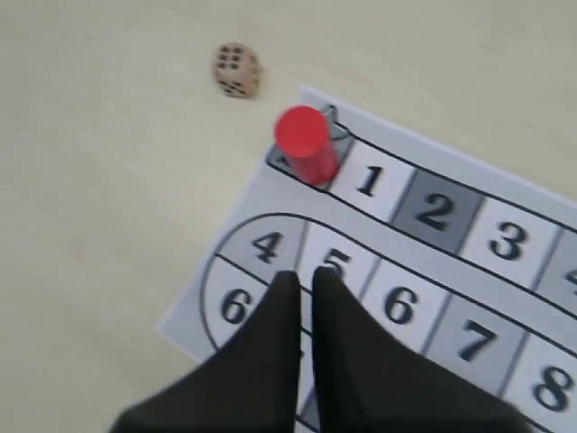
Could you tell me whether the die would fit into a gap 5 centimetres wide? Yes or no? yes
